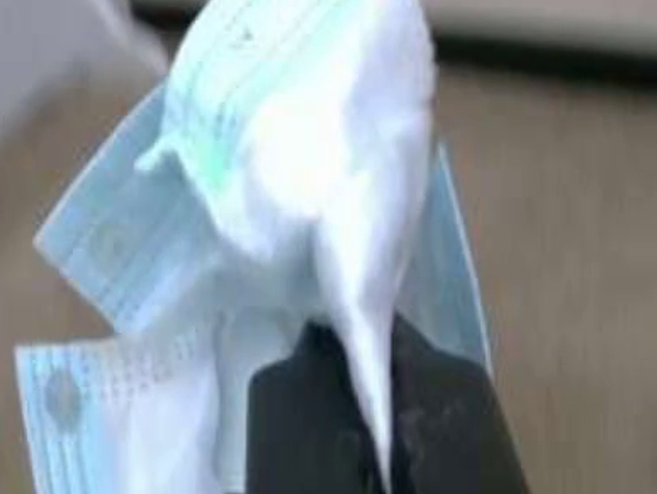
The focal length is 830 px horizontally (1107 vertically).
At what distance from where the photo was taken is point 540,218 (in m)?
0.819

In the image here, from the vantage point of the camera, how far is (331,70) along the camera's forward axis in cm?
12.6

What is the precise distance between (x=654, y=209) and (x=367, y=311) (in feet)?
2.483

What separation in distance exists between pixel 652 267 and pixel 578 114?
0.743ft

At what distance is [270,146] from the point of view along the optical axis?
12.1cm

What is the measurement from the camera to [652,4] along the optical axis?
915 millimetres

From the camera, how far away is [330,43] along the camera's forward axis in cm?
12.7

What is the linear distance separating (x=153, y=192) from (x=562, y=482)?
51.6 centimetres

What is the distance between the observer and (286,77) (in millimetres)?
126

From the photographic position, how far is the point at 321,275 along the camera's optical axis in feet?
0.389

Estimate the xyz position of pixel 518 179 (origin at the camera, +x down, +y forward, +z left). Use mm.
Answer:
(-50, 869, -193)

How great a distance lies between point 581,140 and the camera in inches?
35.66

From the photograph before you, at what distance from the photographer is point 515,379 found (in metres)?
0.671

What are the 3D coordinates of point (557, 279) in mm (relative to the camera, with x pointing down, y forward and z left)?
(23, 753, -204)

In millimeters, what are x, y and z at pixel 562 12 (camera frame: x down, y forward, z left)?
(-194, 963, -260)

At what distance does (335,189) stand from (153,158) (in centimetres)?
3.4
